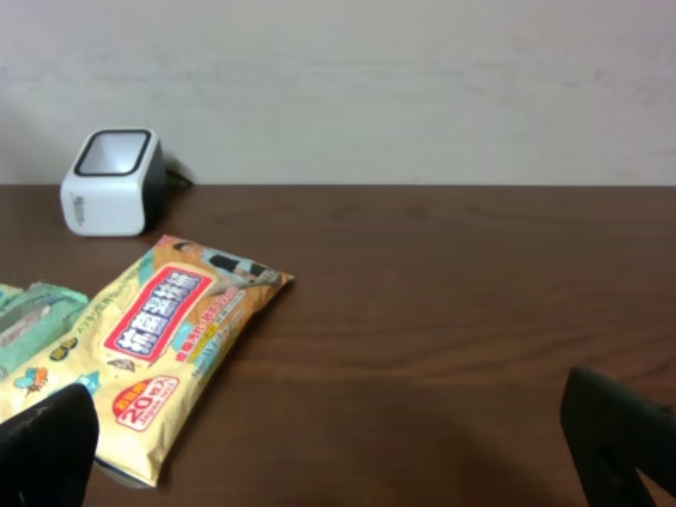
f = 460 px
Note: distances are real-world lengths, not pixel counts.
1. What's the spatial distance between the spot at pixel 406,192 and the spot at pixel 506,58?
~189 mm
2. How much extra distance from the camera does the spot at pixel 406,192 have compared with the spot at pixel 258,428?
305 mm more distance.
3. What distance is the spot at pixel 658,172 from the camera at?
The spot at pixel 658,172 sits about 598 mm away.
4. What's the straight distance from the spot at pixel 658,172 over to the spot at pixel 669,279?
Just about 239 mm.
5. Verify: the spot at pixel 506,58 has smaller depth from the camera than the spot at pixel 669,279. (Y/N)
N
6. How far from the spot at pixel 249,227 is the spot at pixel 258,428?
Just about 266 mm.
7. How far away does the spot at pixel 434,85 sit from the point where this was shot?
It's roughly 539 mm from the lens.
